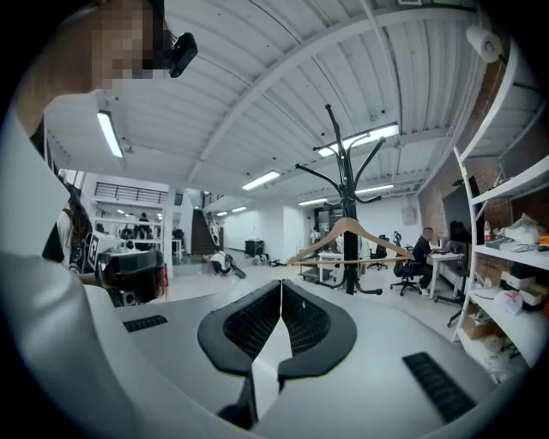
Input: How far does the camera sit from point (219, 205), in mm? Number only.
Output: 5371
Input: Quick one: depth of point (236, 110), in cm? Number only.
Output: 123.9
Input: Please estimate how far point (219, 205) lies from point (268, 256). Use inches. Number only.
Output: 120.6
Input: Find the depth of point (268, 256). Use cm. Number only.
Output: 500.9
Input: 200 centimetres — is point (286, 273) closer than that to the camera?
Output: no
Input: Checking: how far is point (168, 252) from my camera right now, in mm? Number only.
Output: 2785
